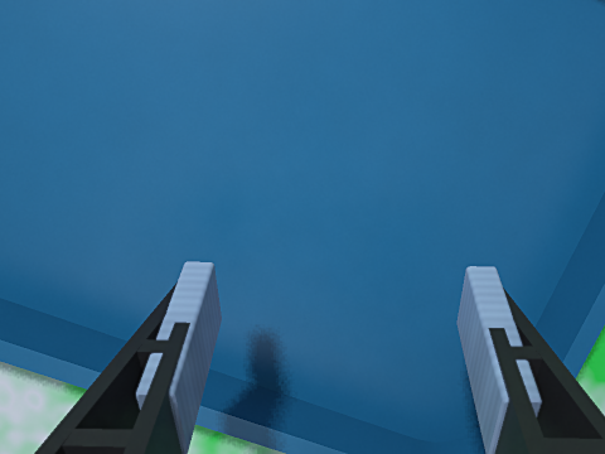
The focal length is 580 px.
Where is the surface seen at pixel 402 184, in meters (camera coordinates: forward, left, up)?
(0.188, -0.033, 0.014)

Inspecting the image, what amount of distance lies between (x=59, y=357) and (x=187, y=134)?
77 millimetres

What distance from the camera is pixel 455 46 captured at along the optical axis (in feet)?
0.585

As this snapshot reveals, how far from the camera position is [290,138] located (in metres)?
0.184

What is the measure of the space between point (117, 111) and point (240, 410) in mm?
101

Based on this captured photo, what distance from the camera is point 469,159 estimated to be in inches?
7.34

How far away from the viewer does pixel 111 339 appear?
196 millimetres

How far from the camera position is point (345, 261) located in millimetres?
194

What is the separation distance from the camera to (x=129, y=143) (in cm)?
18.4

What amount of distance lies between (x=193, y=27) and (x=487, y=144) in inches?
3.89

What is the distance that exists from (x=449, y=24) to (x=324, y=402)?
134 mm

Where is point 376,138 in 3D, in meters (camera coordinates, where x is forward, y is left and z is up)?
(0.184, -0.024, 0.028)

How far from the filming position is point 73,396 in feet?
0.679

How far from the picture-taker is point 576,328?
177 millimetres
